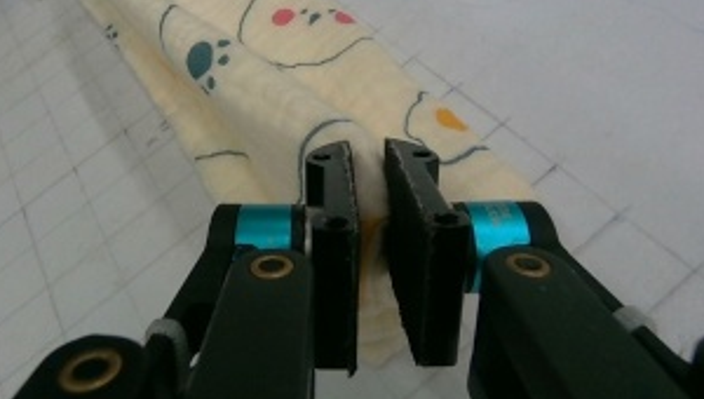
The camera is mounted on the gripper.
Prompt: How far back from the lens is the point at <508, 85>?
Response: about 15.5cm

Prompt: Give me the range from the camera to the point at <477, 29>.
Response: about 16.8cm

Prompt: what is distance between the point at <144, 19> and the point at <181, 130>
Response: about 4.7cm

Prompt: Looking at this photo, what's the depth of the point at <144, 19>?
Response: about 18.2cm

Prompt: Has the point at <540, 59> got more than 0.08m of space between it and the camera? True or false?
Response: true

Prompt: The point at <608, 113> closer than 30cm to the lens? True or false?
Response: true

